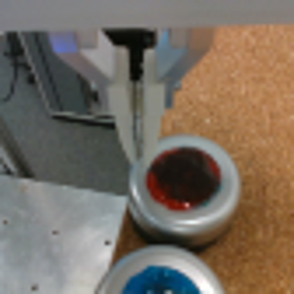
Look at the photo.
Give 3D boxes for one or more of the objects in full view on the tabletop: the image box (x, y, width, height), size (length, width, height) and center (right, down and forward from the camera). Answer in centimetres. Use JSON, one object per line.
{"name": "round silver metal container", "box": [130, 136, 112, 109], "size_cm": [6.3, 6.1, 4.0], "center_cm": [2.2, 3.1, 22.7]}

